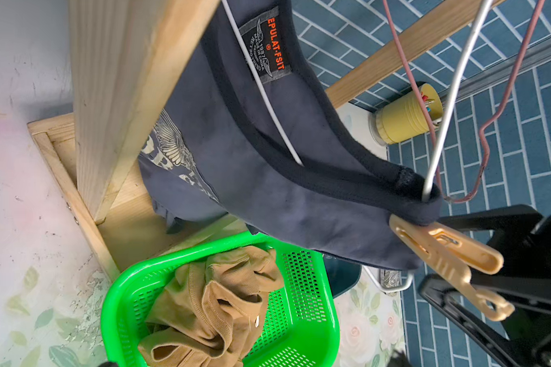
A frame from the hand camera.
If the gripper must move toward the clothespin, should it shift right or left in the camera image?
Right.
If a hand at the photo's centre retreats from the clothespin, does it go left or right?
Left.
